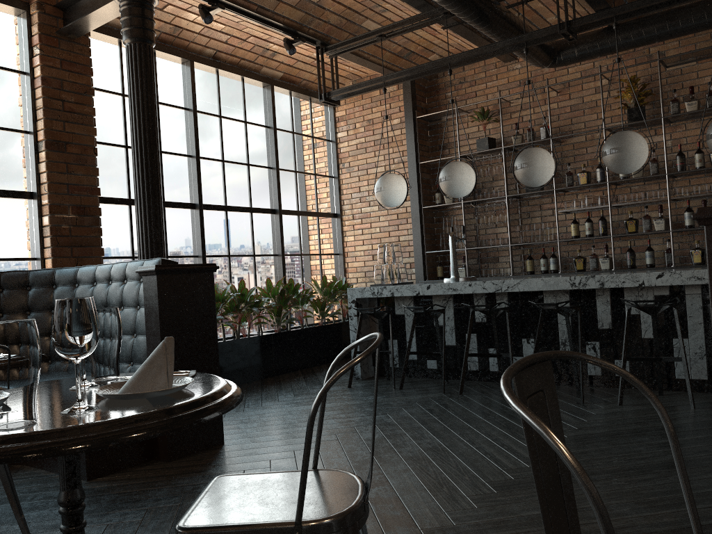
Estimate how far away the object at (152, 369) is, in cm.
151.6
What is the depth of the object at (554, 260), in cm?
702.6
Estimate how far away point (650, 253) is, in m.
6.386
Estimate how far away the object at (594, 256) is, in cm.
675.7
